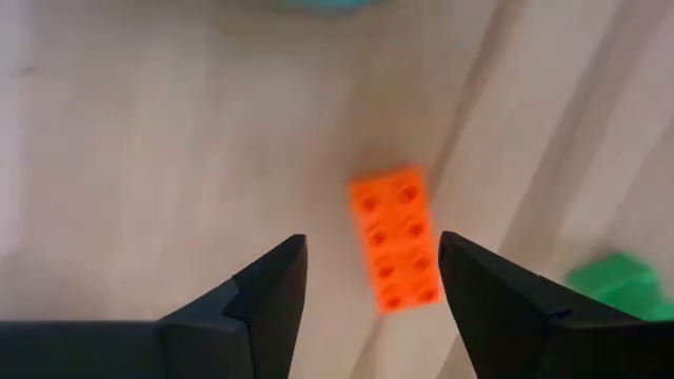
Operator: does the tool need to go right to center on the orange block
Format: JSON
Robot: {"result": true}
